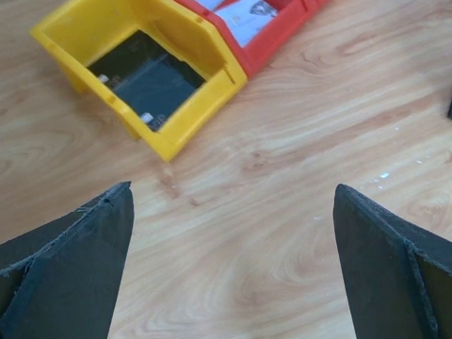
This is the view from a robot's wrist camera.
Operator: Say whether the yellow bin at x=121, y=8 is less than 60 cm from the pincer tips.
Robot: Yes.
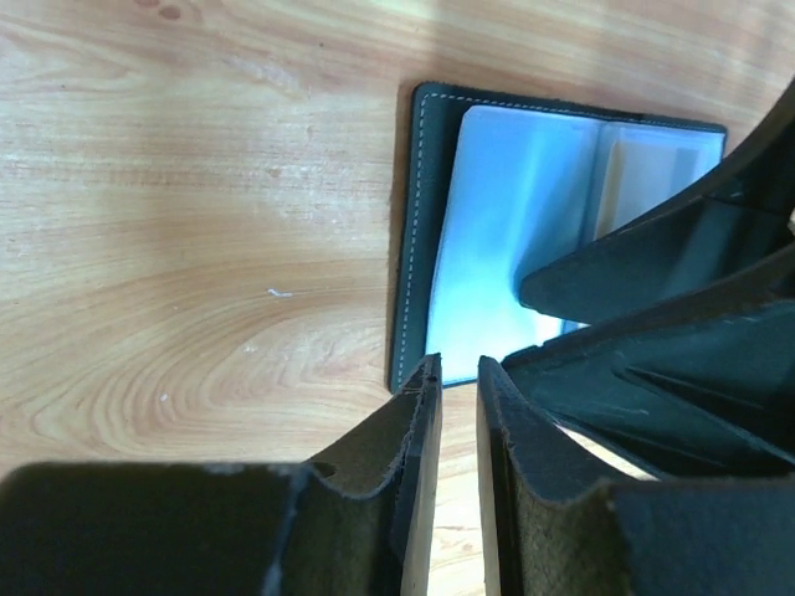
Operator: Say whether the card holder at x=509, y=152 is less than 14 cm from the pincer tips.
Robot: Yes.
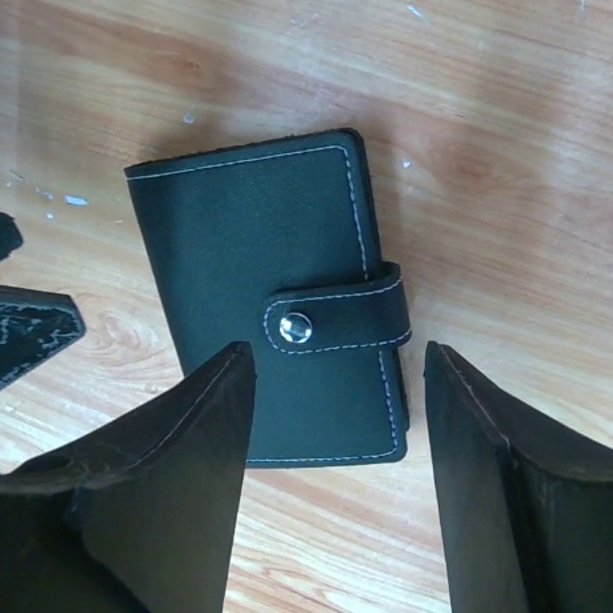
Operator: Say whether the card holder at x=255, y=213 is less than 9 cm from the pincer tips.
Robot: Yes.
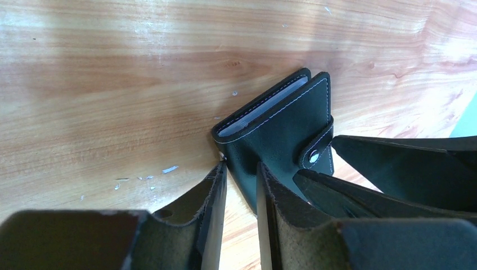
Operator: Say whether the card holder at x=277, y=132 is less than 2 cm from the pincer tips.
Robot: No.
